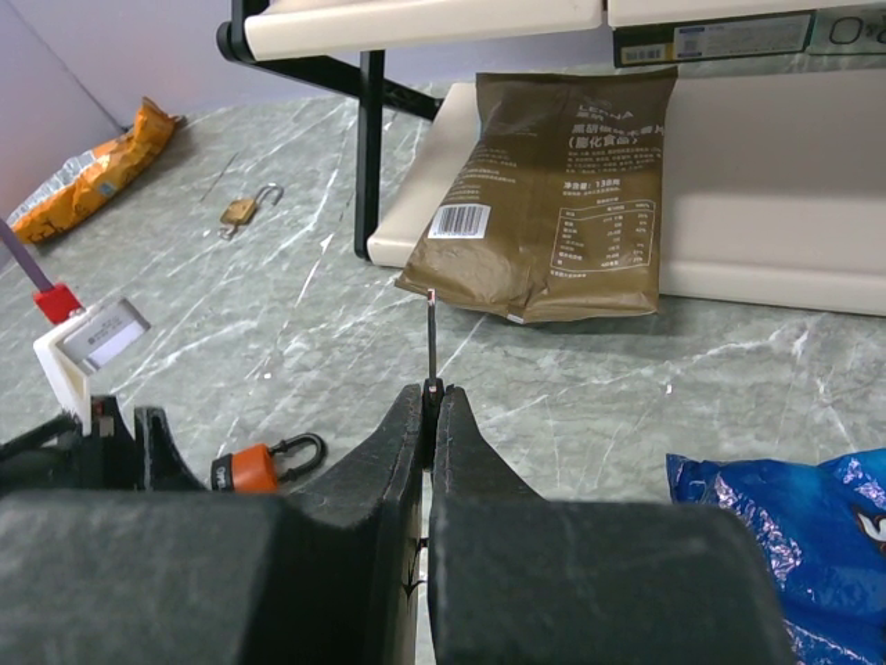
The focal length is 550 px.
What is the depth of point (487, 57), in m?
0.67
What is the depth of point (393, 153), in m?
0.63
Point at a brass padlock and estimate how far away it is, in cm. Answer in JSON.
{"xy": [238, 214], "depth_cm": 63.5}
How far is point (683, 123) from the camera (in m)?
0.48
